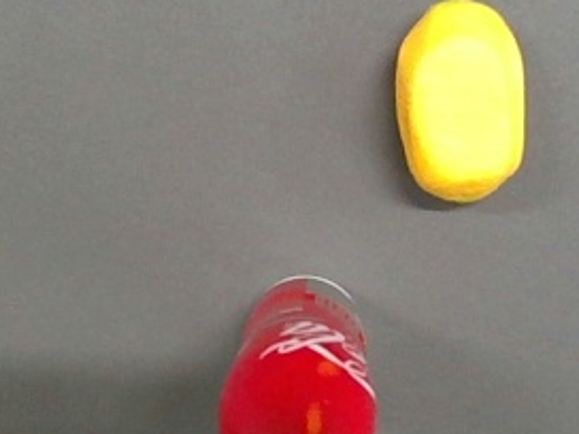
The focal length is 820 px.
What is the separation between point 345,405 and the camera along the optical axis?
244 mm

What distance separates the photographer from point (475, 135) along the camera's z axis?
0.323 metres

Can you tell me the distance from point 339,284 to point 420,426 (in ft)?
0.255

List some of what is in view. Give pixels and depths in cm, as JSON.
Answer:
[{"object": "bottle", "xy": [296, 407], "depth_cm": 23.5}]

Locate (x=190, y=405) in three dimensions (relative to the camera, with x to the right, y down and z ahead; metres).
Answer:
(-0.046, 0.087, 0.380)

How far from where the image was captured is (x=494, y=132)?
32.3cm

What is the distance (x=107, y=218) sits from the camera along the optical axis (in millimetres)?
369

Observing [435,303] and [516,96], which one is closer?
[516,96]

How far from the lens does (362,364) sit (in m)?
0.279

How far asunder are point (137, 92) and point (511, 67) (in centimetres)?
15.9

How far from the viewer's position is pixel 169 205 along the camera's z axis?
0.368 metres

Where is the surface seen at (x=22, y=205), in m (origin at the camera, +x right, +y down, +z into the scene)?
(-0.119, -0.005, 0.369)

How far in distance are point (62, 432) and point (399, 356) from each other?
0.527 ft

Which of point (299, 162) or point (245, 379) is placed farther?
point (299, 162)

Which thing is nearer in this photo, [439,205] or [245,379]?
[245,379]

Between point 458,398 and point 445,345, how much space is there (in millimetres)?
26

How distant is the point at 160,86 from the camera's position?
36.1 cm

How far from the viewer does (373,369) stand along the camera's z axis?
1.233 ft
